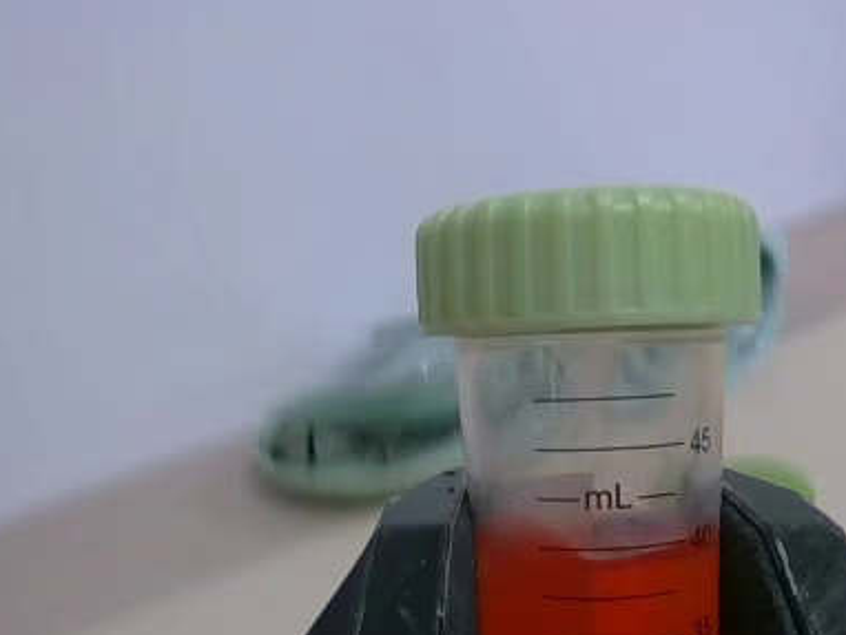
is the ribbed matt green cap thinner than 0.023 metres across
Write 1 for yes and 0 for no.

1

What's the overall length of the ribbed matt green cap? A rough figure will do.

0.03 metres

